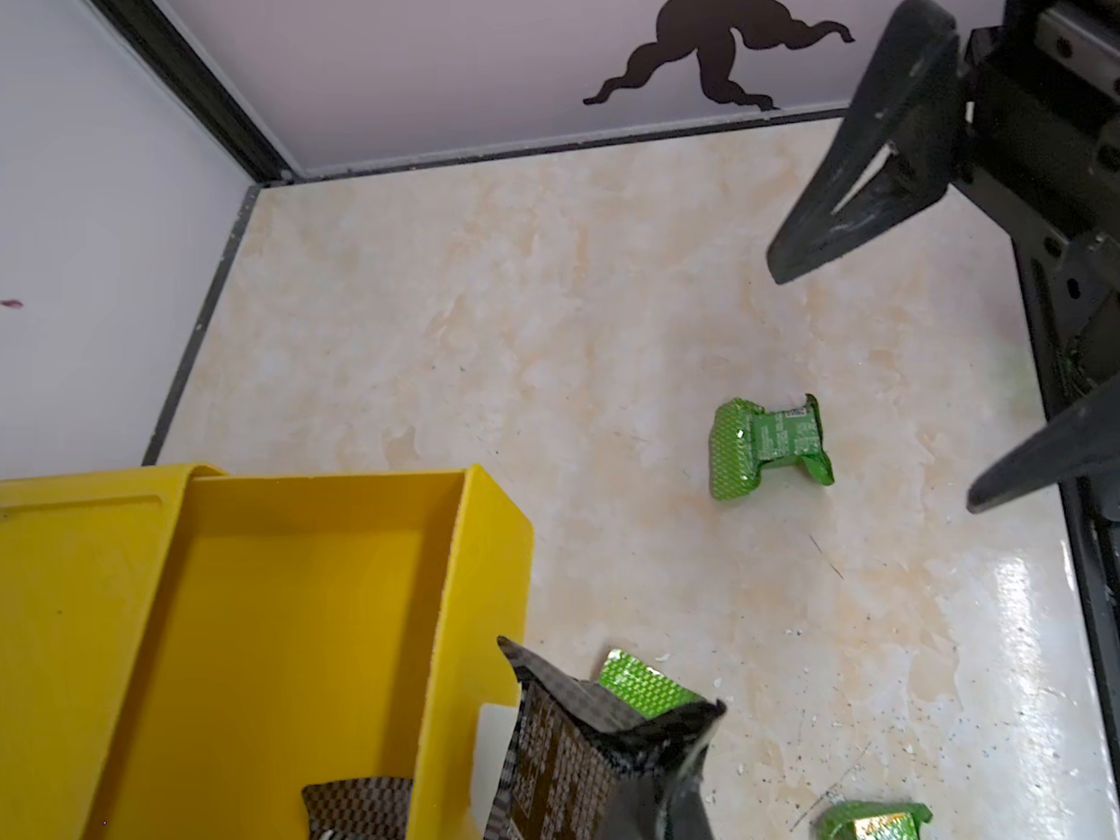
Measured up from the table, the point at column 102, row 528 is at 0.220 metres.
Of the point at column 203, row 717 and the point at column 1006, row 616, the point at column 1006, row 616 is lower.
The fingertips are 0.284 metres off the table.
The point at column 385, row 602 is 0.154 metres above the table.
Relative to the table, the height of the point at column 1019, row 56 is 0.251 metres.
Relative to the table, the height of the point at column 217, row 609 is 0.158 metres.
